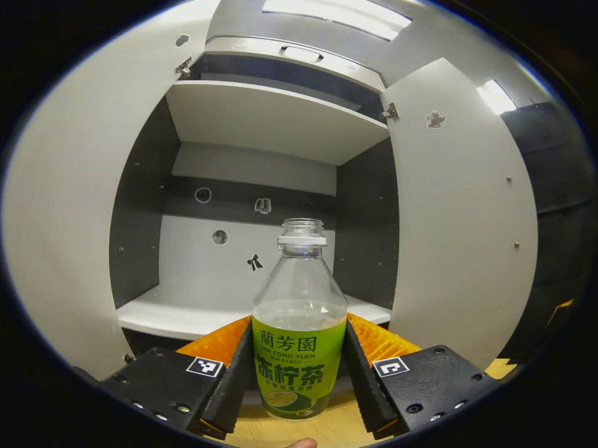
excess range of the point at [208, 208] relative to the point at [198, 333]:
0.254 m
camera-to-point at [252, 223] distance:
0.499 m
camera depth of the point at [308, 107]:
0.325 m
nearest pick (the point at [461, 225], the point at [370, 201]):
The point at [461, 225]
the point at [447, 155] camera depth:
0.241 m
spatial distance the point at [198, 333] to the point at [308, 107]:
0.458 m
